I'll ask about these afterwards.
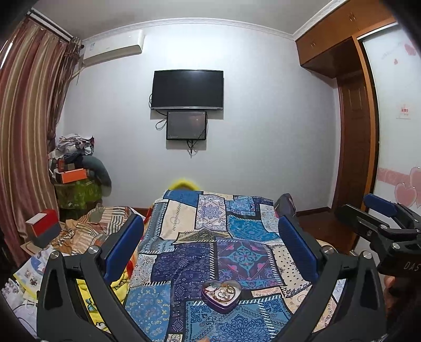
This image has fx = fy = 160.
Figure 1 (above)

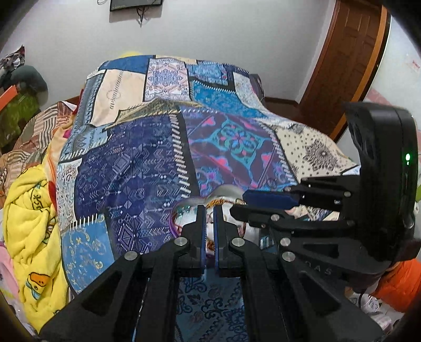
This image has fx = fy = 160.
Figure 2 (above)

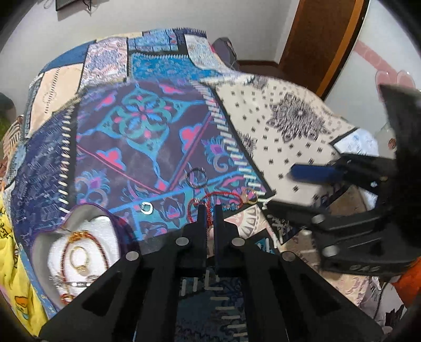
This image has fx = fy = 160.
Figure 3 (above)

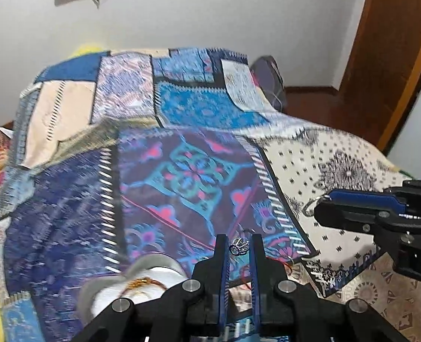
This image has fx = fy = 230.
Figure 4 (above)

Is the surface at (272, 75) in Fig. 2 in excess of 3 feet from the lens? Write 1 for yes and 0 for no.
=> 1
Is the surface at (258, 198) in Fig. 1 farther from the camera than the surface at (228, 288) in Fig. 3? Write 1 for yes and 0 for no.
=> 1
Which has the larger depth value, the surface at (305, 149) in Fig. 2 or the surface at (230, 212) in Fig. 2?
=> The surface at (305, 149) in Fig. 2.
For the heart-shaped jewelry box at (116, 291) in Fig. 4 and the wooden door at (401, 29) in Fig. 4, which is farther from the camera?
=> The wooden door.
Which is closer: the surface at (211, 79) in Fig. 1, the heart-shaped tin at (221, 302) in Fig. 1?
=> The heart-shaped tin at (221, 302) in Fig. 1.
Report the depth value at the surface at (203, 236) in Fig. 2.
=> 0.3 feet.
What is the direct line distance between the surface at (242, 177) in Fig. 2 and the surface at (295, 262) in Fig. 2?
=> 0.7 feet.
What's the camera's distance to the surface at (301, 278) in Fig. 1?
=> 1.1 feet.
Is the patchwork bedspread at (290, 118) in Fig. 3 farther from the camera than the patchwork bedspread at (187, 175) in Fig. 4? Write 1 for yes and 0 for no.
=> 0
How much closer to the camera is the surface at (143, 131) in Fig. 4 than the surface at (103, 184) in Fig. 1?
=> 4.0 feet.
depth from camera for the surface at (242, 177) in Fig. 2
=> 0.8 feet.
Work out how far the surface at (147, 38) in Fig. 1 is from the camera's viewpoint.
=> 4.5 feet.
